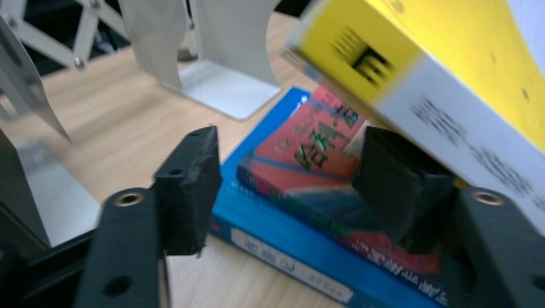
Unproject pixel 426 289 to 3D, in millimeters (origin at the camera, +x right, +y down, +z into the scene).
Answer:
(85, 75, 151)

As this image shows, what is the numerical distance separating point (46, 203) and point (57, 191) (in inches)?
0.47

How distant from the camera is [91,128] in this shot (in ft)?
0.95

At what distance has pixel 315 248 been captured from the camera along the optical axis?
6.86 inches

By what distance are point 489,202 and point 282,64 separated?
1.216 ft

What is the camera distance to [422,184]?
0.07 meters

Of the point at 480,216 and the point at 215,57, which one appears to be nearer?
the point at 480,216

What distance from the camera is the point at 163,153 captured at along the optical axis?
0.27 meters

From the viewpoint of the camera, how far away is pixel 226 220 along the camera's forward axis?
0.611ft

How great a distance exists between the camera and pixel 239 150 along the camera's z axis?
8.92 inches

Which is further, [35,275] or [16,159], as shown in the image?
[16,159]

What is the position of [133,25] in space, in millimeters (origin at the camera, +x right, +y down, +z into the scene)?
(-144, -134, 288)

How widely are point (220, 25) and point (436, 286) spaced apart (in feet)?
1.14

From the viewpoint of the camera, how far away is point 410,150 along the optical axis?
8.3 cm

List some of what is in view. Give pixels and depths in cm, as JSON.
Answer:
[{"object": "red book", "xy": [309, 154], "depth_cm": 20.5}, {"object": "blue book", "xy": [270, 236], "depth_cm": 17.9}]

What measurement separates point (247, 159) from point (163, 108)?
0.570 feet

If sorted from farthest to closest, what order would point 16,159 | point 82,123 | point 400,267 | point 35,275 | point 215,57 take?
point 215,57, point 82,123, point 16,159, point 400,267, point 35,275

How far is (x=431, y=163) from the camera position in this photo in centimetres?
7.7
